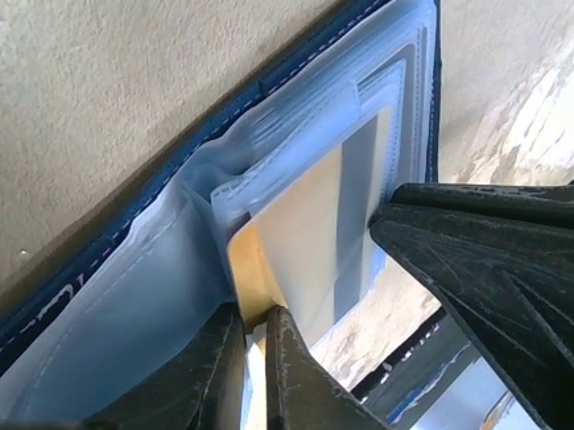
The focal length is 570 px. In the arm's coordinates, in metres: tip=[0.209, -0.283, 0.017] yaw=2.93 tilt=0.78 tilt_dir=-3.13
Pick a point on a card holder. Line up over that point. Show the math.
Card holder: at (19, 356)
Spot straight below the gripper: (226, 293)
Gap right in the picture: about -0.053 m
Gap up in the picture: about 0.023 m (measured in the arm's xy plane; from this camera angle, the point appears below the landing spot)
Picture right, in the arm's axes = (cos(yaw), sin(yaw)) = (cos(2.93), sin(2.93)) = (-0.978, 0.210)
Picture up, in the arm's axes = (-sin(yaw), cos(yaw)) = (-0.210, -0.978)
Move = gap right * picture right + gap up * picture up = -0.053 * (-0.978, 0.210) + 0.023 * (-0.210, -0.978) = (0.047, -0.034) m
Goal = tip + move = (0.209, -0.283) + (0.047, -0.034) = (0.256, -0.317) m
Distance to move = sqrt(0.047^2 + (-0.034)^2) = 0.058 m
Already lined up (within 0.02 m)? 0.058 >= 0.02, so no
